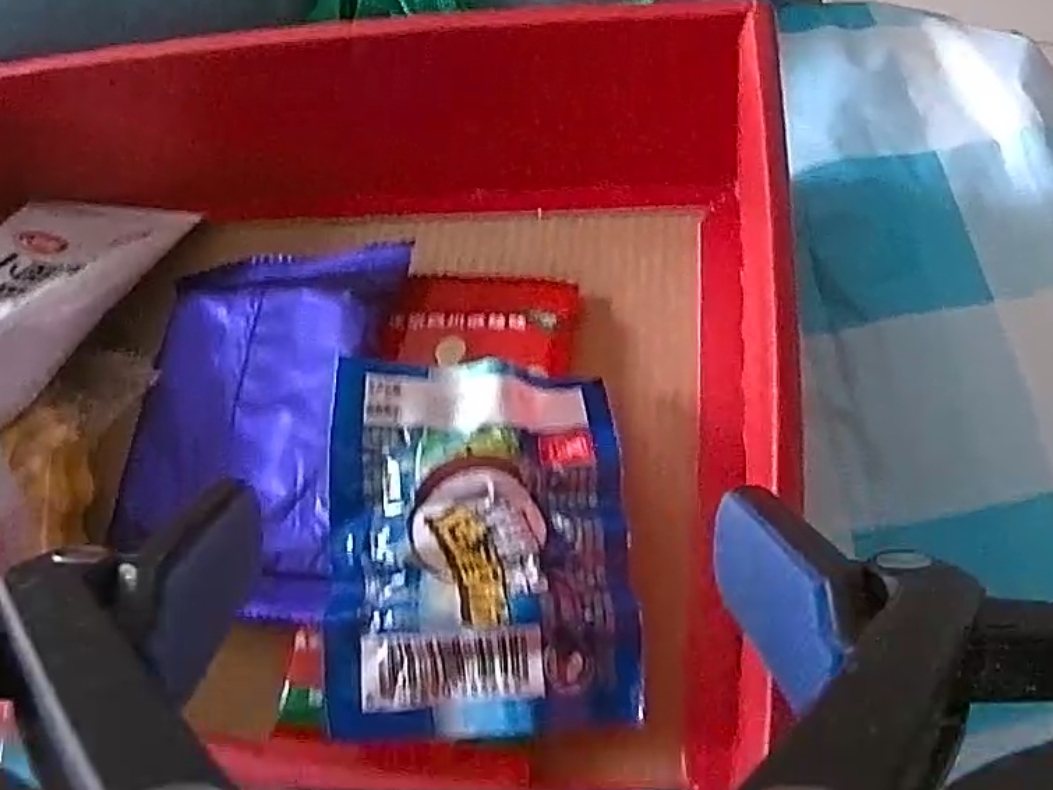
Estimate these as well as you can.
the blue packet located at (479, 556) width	7 centimeters.
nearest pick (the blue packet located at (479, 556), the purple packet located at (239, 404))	The blue packet.
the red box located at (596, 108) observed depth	27 centimeters.
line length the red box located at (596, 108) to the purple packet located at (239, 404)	12 centimeters.
